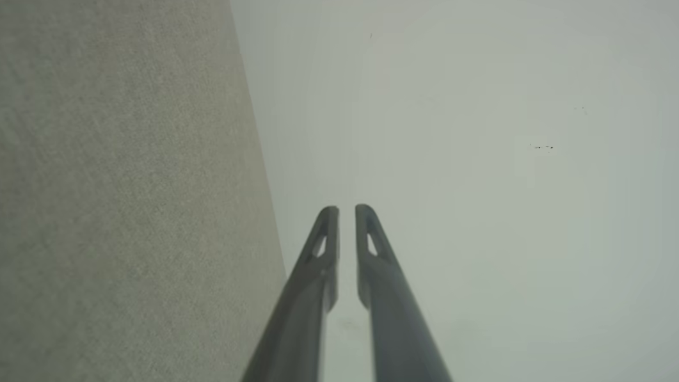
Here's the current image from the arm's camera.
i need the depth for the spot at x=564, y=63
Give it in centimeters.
about 50.1cm
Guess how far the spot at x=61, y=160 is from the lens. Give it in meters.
about 0.142m
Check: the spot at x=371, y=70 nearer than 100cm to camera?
yes
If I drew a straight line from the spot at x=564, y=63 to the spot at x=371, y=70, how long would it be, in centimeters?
about 33.0cm
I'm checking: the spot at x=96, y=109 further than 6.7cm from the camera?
yes
